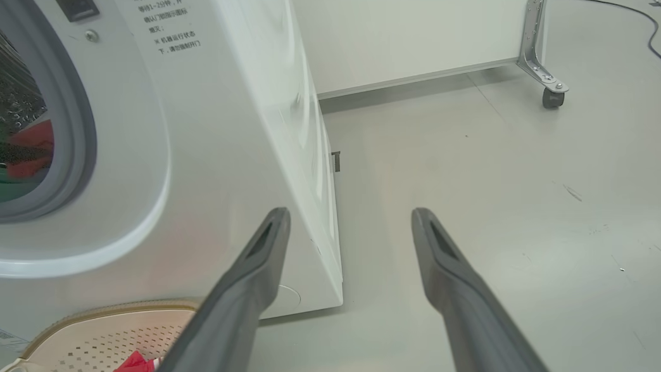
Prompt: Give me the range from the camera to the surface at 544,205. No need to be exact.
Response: around 52cm

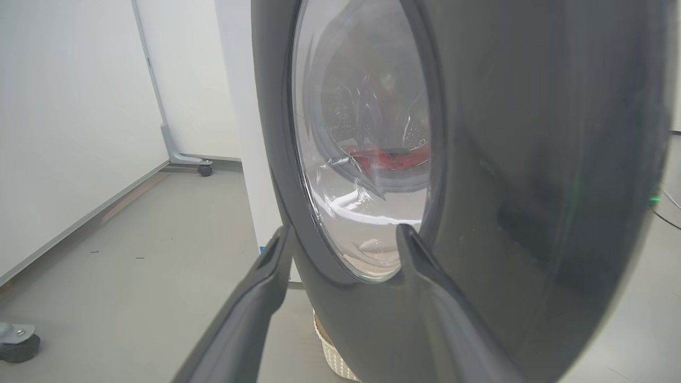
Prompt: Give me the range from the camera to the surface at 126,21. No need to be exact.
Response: around 83cm

